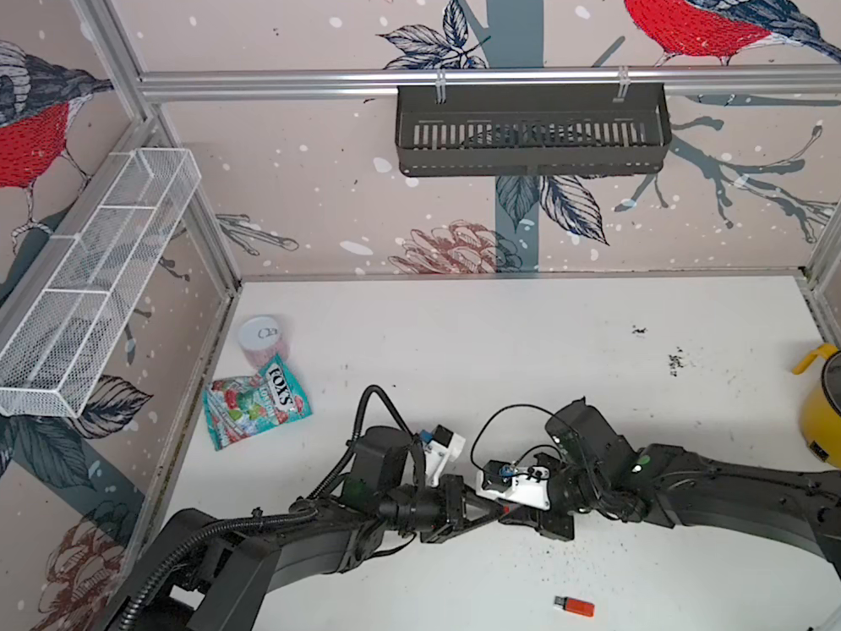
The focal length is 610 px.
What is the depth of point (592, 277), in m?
1.268
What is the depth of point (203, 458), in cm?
99.2
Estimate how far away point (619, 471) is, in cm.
69.7
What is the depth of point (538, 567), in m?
0.869
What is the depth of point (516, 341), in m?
1.132
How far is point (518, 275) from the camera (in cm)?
127.1
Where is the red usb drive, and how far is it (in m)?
(567, 604), 0.830 m
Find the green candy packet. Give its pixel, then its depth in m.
(235, 408), 0.994 m
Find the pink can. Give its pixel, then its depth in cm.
(260, 338), 107.1 cm
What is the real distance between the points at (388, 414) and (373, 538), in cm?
19.1
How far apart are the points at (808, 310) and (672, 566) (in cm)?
61.8
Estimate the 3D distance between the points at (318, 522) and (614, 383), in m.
0.611
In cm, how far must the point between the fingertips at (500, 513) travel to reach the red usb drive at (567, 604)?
15.1
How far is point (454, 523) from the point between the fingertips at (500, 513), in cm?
10.5
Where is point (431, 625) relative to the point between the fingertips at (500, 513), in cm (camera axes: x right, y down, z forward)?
-9.3, 14.4, -2.0
